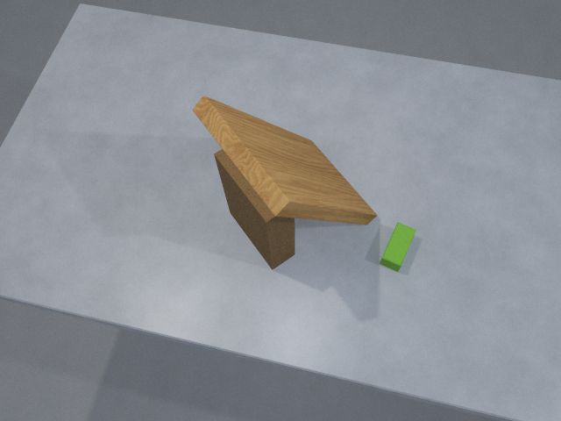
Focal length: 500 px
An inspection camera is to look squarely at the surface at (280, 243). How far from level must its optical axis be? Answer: Approx. 0 deg.
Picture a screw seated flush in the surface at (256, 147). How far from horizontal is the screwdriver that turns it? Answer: Approx. 34 deg.
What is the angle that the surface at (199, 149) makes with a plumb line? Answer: Approx. 90 deg.
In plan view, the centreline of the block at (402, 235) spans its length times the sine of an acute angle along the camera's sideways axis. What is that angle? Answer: Approx. 30 deg.
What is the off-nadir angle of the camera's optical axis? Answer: Approx. 25 deg.
